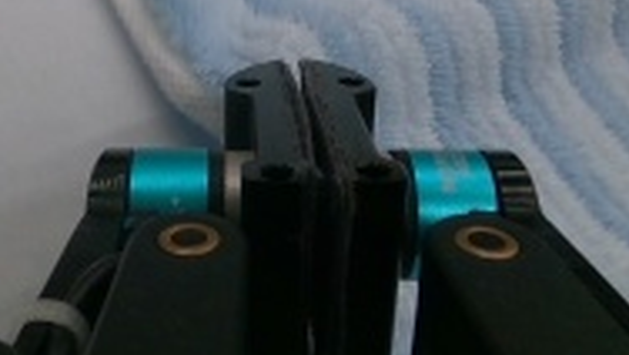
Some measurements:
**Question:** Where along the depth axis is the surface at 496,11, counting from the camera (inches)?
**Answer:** About 5.8in.

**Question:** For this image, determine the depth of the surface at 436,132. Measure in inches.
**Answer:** The surface at 436,132 sits about 4.8in away.

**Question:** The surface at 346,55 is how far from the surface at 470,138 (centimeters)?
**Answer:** Estimated: 2.5cm.

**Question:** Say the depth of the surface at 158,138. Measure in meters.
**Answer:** It's about 0.094m away.

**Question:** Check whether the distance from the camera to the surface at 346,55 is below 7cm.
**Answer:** no

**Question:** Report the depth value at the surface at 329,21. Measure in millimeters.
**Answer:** Depth: 122mm.

